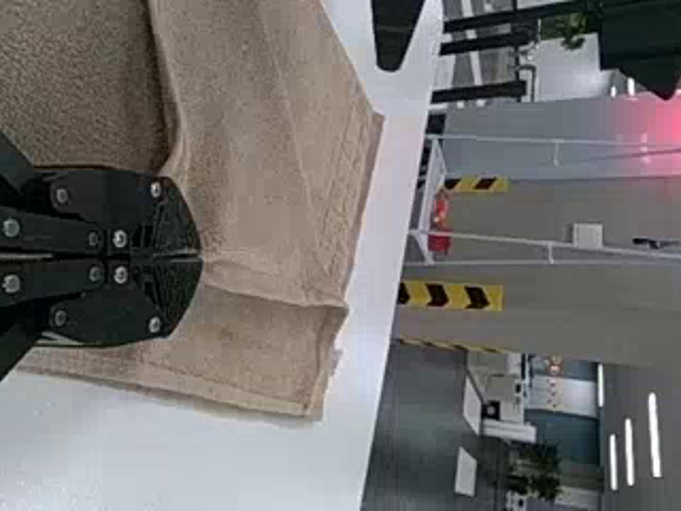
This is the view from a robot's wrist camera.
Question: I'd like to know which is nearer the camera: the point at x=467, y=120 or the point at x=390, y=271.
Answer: point at x=390, y=271

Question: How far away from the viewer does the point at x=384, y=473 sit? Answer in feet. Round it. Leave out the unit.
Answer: 11

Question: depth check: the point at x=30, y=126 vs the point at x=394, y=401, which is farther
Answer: point at x=394, y=401

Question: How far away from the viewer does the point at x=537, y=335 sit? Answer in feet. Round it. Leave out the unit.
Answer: 8

